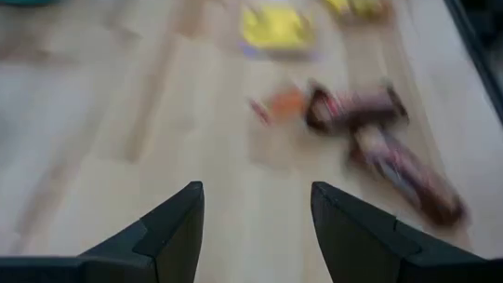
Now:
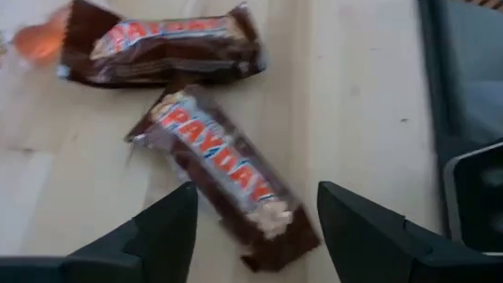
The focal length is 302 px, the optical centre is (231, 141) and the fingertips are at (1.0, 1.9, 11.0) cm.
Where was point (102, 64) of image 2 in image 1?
[326, 119]
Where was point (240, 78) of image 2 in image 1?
[396, 122]
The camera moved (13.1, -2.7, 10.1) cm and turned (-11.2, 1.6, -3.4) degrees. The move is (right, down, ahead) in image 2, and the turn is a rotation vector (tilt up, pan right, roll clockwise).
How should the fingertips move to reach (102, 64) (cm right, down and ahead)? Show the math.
Match in image 1: (326, 119)
Lens distortion: small
With the camera's turn undone = (326, 119) rotated by (11.2, -1.6, 3.4) degrees = (323, 64)
Disparity in x = 323 − 102 = 221 px
Pixels from centre = 323 − 231 = 92 px
Depth = (focal length × move right − pixels from centre × move ahead) / disparity = (302 × 13.1 − 92 × 10.1) / 221 = (3956.2 − 929.2) / 221 = 3027 / 221 = 13.7 cm
Right of the camera = (x − centre x) × depth / focal length = (102 − 231) × 13.7 / 302 = -5.9 cm
Down from the camera = (y − centre y) × depth / focal length = (64 − 141) × 13.7 / 302 = -3.5 cm
Offset = (right, down, depth) − fingertips = (-5.9, -3.5, 13.7) − (1.0, 1.9, 11.0) = (-6.9, -5.4, 2.7) cm
Between the fingers? no
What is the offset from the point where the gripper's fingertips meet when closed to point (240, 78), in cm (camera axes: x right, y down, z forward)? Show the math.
Match in image 1: (396, 122)
Lens distortion: small
With the camera's turn undone = (396, 122) rotated by (11.2, -1.6, 3.4) degrees = (392, 72)
Disparity in x = 392 − 240 = 152 px
Pixels from centre = 392 − 231 = 161 px
Depth = (focal length × move right − pixels from centre × move ahead) / disparity = (302 × 13.1 − 161 × 10.1) / 152 = (3956.2 − 1626.1) / 152 = 2330.1 / 152 = 15.3 cm
Right of the camera = (x − centre x) × depth / focal length = (240 − 231) × 15.3 / 302 = 0.5 cm
Down from the camera = (y − centre y) × depth / focal length = (78 − 141) × 15.3 / 302 = -3.2 cm
Offset = (right, down, depth) − fingertips = (0.5, -3.2, 15.3) − (1.0, 1.9, 11.0) = (-0.5, -5.1, 4.3) cm
Between the fingers? no
